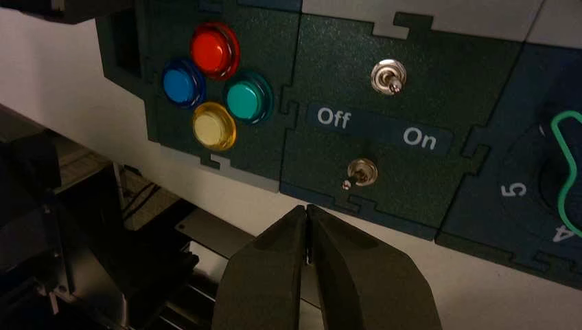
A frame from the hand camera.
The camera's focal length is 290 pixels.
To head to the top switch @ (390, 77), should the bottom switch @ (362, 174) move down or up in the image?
up
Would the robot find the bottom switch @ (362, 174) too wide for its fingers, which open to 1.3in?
no
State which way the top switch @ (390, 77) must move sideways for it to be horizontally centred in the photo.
left
